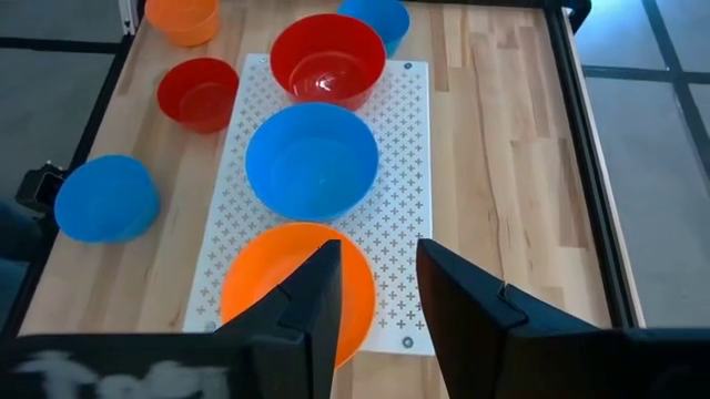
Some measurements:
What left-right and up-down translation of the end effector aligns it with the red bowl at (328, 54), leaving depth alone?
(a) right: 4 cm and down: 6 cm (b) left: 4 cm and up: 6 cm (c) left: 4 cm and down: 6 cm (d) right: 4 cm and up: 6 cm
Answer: b
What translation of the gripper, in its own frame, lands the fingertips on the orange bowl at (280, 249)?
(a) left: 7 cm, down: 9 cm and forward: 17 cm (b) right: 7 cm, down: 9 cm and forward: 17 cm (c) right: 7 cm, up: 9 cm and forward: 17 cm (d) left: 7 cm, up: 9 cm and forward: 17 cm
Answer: a
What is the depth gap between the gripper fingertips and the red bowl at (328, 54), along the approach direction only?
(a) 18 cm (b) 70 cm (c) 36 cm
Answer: c
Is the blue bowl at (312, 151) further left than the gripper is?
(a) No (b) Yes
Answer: b
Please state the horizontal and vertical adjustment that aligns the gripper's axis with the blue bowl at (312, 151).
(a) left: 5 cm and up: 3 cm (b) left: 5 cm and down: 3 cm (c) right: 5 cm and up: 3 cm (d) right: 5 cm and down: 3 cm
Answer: b
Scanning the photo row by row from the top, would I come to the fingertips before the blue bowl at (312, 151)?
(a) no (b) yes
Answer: a
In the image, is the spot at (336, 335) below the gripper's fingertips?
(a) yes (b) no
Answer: a
